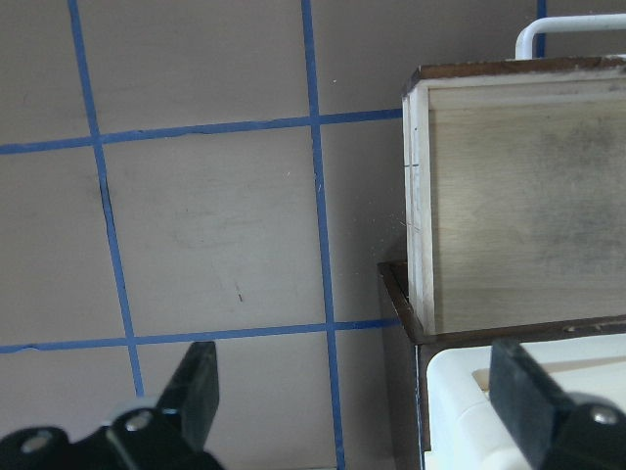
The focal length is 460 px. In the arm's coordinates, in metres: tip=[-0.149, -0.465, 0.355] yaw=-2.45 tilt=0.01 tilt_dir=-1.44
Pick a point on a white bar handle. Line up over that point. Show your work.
White bar handle: pixel (590, 22)
Spot straight below the gripper: (336, 206)
Gap right in the image ~ 0.187 m
Gap up in the image ~ 0.153 m
Image right, in the arm's axes = (cos(yaw), sin(yaw)) = (cos(-2.45), sin(-2.45)) = (-0.770, -0.638)
Image up, in the arm's axes = (-sin(yaw), cos(yaw)) = (0.638, -0.770)
Move = gap right * image right + gap up * image up = 0.187 * (-0.770, -0.638) + 0.153 * (0.638, -0.770) = (-0.046, -0.237) m
New position = tip + move = (-0.149, -0.465) + (-0.046, -0.237) = (-0.195, -0.702) m
Distance to move = sqrt((-0.046)**2 + (-0.237)**2) = 0.241 m
Lined up before the move (within 0.02 m)? 0.241 >= 0.02, so no
